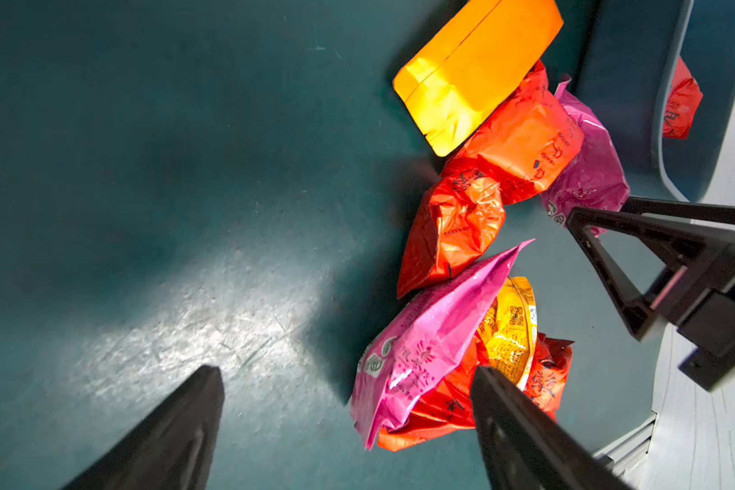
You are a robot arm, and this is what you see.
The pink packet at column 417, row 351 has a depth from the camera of 0.15 meters.
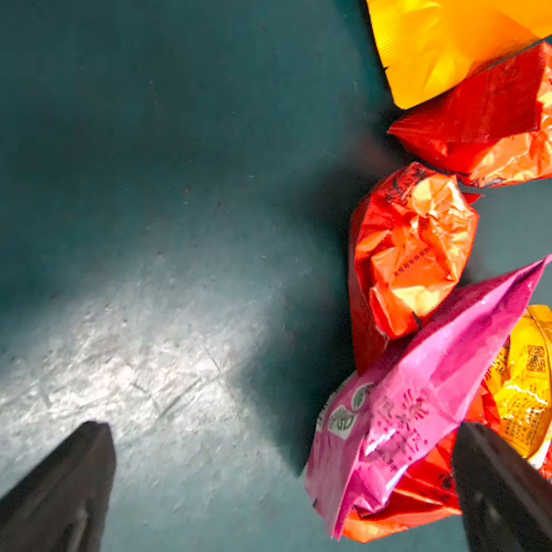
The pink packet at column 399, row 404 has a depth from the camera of 0.15 meters.
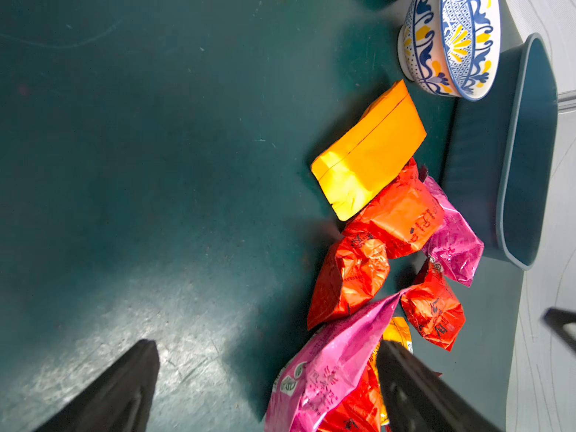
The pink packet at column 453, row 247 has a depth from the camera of 0.24 meters.
